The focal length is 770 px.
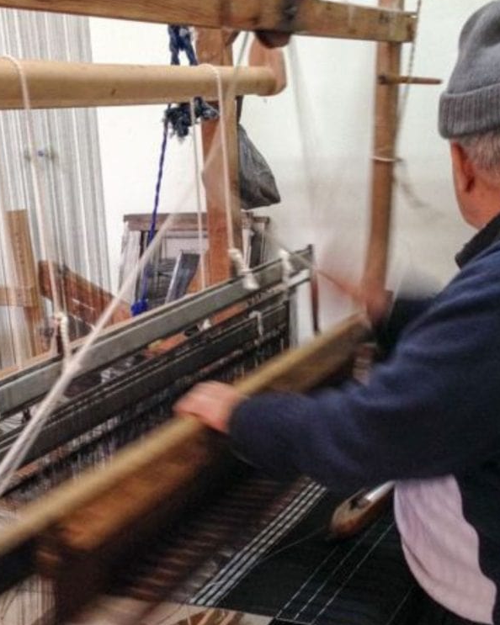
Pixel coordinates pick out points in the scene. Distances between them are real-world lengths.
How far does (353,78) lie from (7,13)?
1281mm

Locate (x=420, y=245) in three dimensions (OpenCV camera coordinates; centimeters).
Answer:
(66, -26, 303)

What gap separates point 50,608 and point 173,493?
0.19 m

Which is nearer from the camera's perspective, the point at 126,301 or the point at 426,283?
the point at 426,283

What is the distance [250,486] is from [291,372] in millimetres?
174

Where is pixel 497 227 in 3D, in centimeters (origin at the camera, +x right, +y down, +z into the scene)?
(30, -10, 95)

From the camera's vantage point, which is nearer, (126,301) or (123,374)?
(123,374)

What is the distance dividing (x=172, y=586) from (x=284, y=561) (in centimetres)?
46

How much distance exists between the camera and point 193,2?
0.89 meters

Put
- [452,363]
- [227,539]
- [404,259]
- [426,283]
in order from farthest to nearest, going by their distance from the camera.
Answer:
[404,259], [426,283], [227,539], [452,363]

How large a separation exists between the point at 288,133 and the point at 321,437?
96.6 inches

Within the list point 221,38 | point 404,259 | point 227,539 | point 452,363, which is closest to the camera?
point 452,363

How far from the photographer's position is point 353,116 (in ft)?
8.91

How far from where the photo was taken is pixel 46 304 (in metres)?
2.92

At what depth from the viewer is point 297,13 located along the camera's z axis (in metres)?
1.08

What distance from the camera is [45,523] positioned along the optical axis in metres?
0.72

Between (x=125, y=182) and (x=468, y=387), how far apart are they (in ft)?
9.65

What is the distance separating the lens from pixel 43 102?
108 cm

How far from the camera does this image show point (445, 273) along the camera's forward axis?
9.81 ft

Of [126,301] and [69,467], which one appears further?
[126,301]

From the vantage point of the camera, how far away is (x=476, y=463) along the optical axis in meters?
0.90

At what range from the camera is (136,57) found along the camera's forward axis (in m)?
3.39

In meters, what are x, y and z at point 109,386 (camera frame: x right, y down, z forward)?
(-0.21, 0.11, 1.15)
